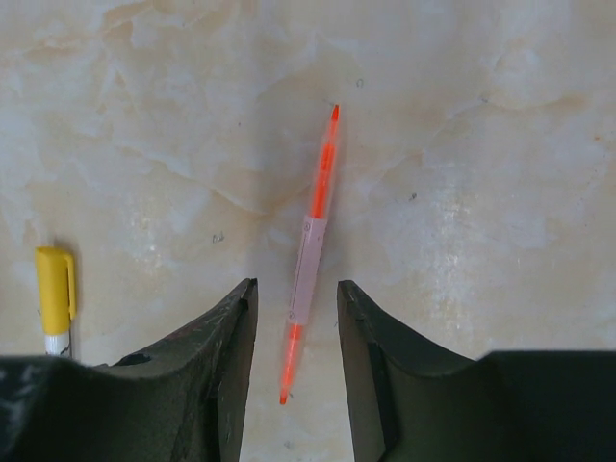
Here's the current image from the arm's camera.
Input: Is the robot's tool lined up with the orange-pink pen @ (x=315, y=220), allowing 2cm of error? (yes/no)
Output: Yes
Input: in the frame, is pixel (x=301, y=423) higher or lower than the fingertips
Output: Lower
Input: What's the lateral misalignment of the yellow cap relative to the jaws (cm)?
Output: 11.1cm left
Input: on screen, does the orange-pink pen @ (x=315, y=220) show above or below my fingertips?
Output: Above
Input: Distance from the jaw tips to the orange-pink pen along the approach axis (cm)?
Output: 2.9cm
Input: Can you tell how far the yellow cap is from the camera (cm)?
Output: 16.9cm
